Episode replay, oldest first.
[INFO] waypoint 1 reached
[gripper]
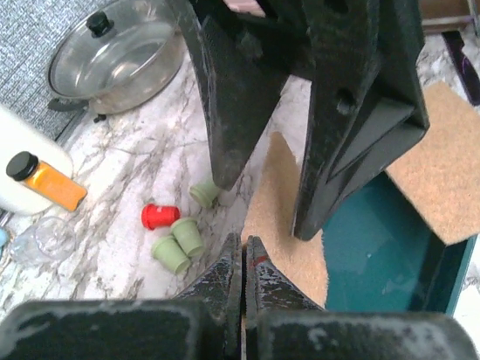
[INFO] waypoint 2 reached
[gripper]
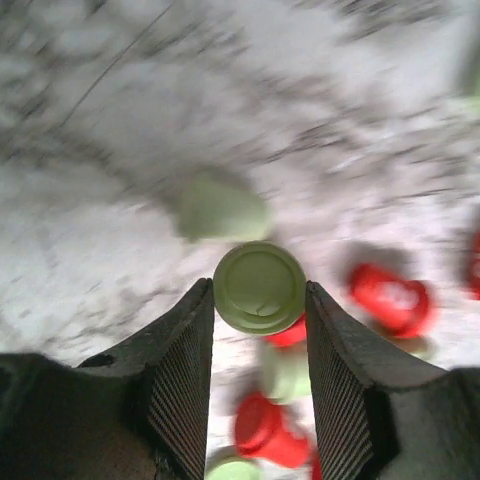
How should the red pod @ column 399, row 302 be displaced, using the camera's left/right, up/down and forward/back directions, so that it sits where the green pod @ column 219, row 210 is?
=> 9.7cm to the left; 5.0cm up; 0.1cm forward
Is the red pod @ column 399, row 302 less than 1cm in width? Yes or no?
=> No
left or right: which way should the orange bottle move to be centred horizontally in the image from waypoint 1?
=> Right
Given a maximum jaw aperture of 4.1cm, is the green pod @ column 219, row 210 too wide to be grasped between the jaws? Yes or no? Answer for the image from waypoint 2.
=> No
